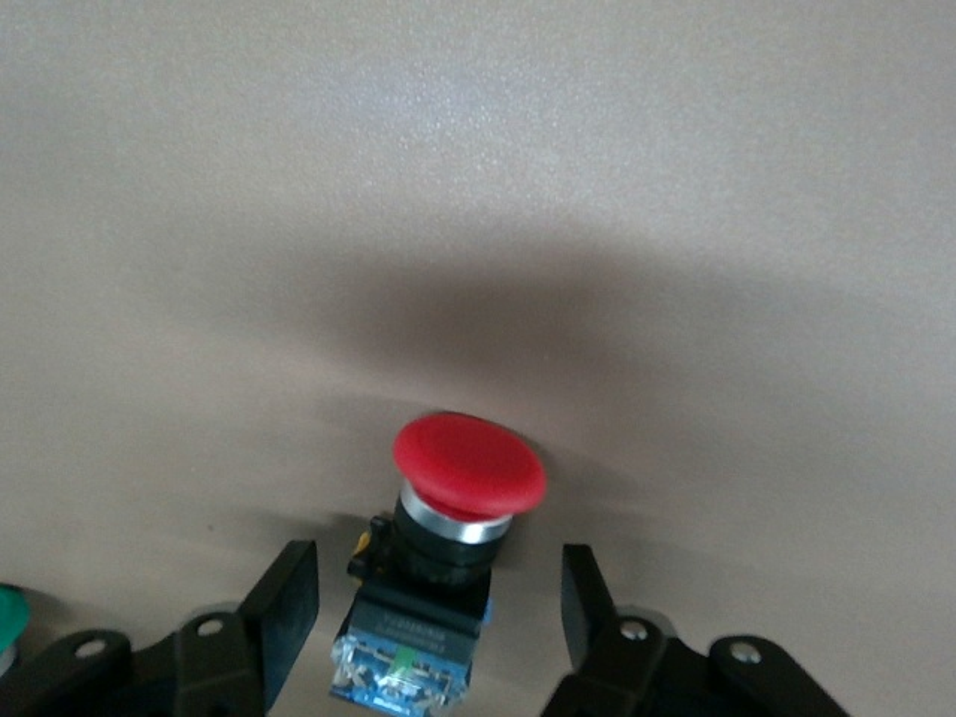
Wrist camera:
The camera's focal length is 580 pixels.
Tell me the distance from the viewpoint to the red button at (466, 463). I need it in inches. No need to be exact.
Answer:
approximately 6 inches
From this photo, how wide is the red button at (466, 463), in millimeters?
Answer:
approximately 39 millimeters
